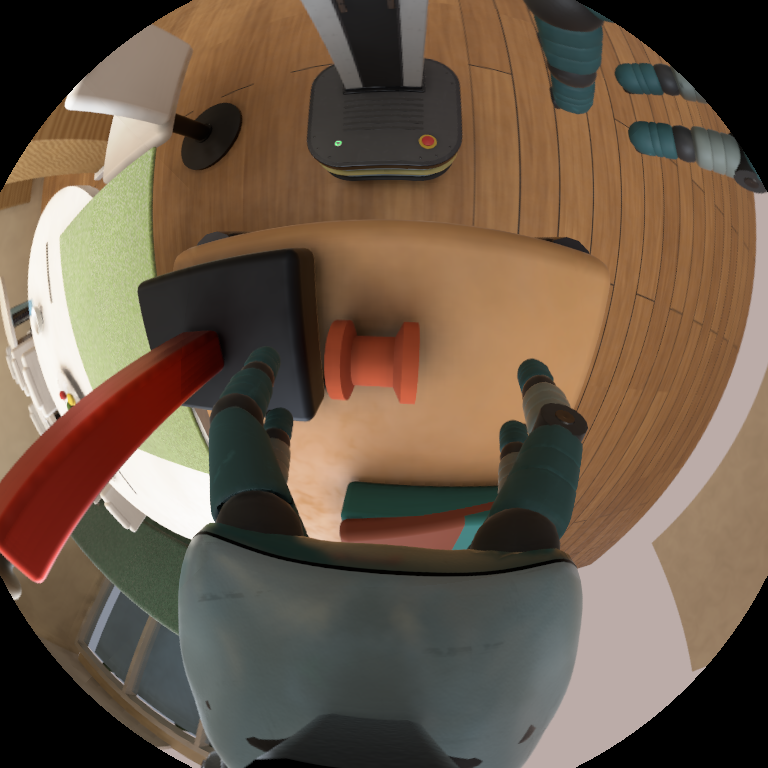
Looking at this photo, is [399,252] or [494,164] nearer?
[399,252]

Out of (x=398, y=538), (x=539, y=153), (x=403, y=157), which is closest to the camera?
(x=398, y=538)

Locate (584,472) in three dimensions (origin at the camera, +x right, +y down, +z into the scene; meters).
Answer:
(1.382, 0.610, 1.333)

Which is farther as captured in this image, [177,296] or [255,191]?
[255,191]

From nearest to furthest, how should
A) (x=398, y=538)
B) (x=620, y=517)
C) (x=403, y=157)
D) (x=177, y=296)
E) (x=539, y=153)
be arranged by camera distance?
(x=177, y=296), (x=398, y=538), (x=403, y=157), (x=539, y=153), (x=620, y=517)

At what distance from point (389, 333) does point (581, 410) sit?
1413 mm

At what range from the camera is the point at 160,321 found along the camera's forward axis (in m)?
0.145

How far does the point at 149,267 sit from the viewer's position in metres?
0.207

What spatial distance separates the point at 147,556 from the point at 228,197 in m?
2.586

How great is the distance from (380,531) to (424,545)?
0.184 feet

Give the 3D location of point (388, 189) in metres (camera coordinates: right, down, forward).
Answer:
(0.016, -0.689, 0.736)

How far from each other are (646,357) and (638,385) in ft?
0.590

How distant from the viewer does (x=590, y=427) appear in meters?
1.151

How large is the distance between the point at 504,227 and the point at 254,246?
3.075ft

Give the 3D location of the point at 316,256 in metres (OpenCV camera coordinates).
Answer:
(-0.046, -0.087, 0.158)

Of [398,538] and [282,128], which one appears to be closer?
[398,538]

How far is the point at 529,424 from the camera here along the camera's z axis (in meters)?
0.079

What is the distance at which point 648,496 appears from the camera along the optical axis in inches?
60.36

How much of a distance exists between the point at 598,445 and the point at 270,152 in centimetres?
229.7

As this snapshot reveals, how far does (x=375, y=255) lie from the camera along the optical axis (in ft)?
0.511

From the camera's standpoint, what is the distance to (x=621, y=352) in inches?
36.16

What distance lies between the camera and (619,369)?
0.963 metres

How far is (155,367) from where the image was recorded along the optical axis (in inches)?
3.74
